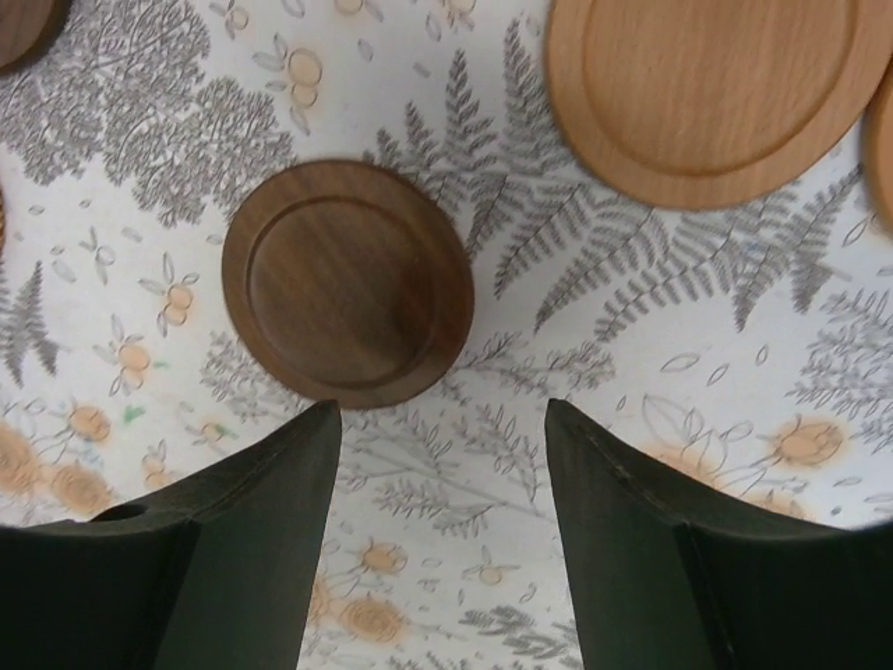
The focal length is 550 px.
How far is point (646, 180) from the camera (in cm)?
16.2
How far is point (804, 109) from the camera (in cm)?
15.0
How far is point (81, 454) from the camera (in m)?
0.242
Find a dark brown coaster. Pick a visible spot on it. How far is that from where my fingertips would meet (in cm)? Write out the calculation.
Where the fingertips would meet: at (441, 411), depth ≈ 14.9 cm
Dark brown coaster: at (349, 289), depth ≈ 18.9 cm
Forward = object depth − fingertip depth = 18.9 − 14.9 = 4.0 cm
Right of the fingertips ≈ -3.2 cm
Down from the fingertips ≈ -3.7 cm
Distance = √(forward² + right² + down²) = √(4.0² + (-3.2)² + (-3.7)²) = 6.3 cm
